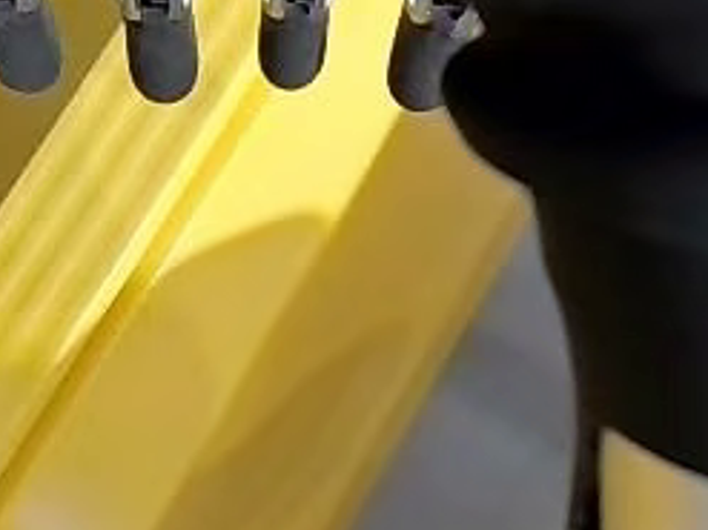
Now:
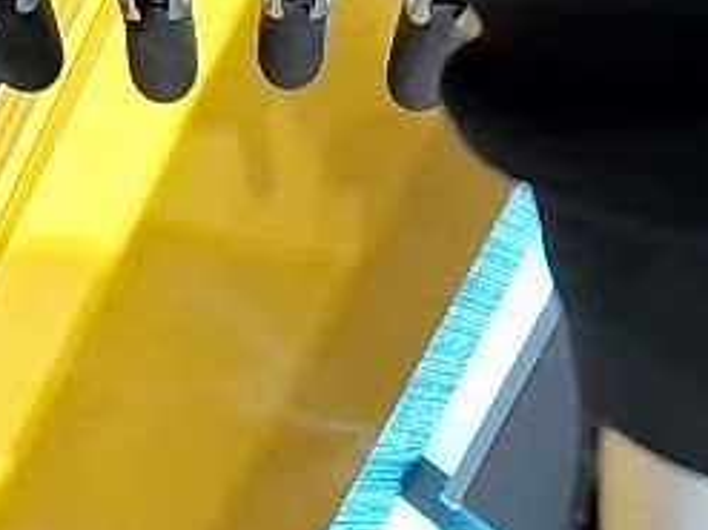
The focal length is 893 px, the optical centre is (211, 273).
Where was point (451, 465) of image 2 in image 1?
hidden
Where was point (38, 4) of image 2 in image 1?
on the gripper
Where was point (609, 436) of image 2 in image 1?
on the gripper
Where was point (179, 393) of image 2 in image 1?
out of view
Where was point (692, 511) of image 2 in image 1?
on the gripper
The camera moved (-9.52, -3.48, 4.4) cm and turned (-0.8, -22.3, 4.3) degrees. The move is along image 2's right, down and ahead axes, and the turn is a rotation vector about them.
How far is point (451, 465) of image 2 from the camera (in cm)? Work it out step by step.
Same point in image 1: hidden, so can't triangulate
Depth by eye ~ 125.8 cm
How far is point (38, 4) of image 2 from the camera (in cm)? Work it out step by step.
Same point in image 1: it moves with the camera, so can't triangulate
Depth by eye ~ 15.8 cm
